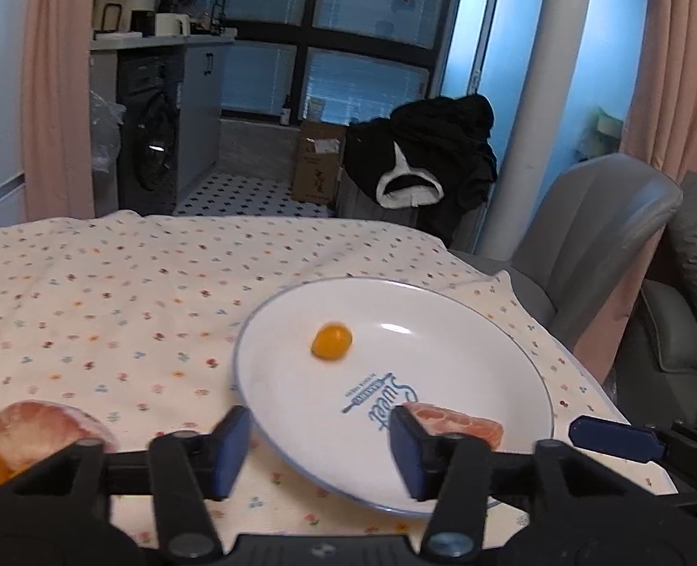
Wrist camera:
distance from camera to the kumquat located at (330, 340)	303 millimetres
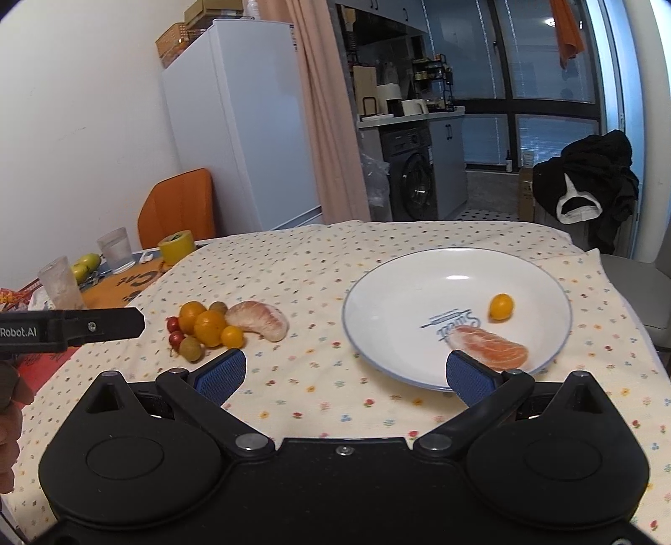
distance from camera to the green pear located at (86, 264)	671 millimetres
